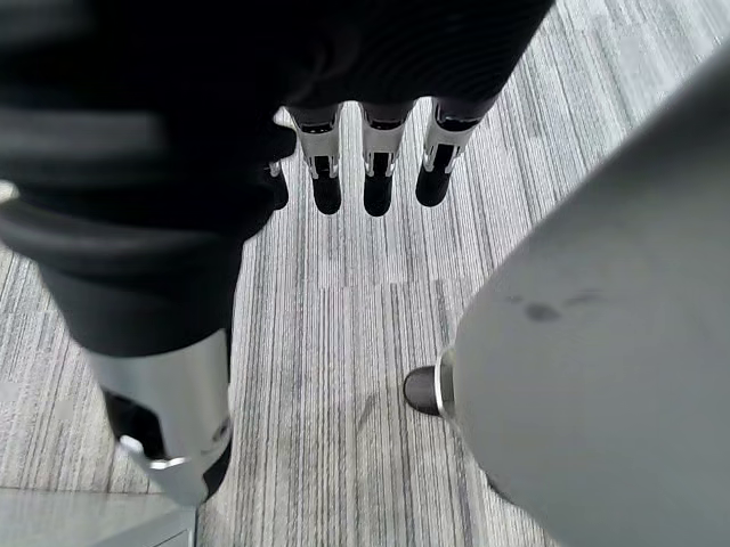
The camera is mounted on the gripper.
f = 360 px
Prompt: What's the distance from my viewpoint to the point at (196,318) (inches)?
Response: 2.5 in

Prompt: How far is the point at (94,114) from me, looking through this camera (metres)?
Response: 0.042 m

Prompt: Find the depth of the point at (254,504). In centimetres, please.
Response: 47.0 cm

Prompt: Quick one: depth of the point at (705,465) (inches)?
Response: 2.9 in

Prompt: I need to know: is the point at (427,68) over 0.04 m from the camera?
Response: Yes

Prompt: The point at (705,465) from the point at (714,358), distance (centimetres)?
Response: 2.3 cm

